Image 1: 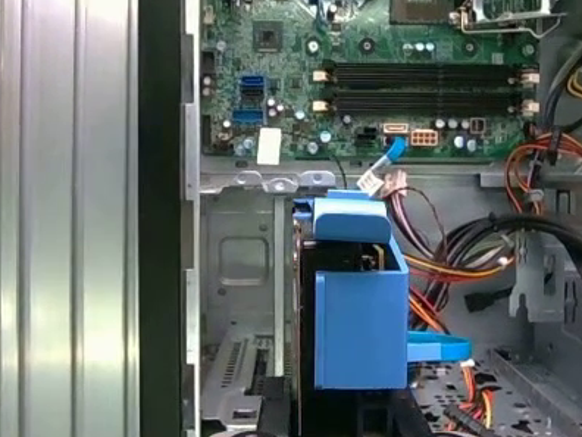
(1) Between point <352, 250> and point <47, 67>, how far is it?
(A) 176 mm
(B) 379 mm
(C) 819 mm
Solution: B
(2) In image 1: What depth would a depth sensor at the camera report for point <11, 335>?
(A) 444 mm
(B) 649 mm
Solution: A
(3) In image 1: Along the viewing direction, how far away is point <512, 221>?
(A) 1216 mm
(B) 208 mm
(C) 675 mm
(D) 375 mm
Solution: D
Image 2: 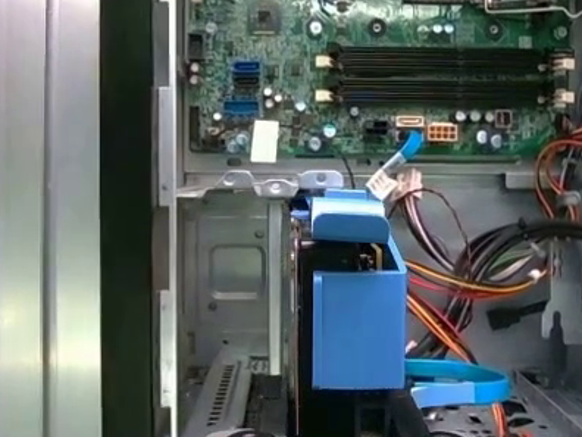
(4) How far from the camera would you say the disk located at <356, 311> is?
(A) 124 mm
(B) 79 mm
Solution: A
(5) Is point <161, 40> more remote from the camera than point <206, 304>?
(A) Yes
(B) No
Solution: B
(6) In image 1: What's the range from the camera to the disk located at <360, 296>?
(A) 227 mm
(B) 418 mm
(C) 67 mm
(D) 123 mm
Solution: D
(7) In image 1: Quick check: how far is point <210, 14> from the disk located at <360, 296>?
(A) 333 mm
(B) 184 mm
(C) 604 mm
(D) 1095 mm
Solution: A
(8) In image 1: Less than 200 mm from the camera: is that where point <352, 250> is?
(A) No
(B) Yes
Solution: B
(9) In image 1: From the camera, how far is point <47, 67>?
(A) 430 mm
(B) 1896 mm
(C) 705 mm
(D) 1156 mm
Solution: A
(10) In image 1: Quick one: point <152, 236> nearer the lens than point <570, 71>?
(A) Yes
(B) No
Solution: A
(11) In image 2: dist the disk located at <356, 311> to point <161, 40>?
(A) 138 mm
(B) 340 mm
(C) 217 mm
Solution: A
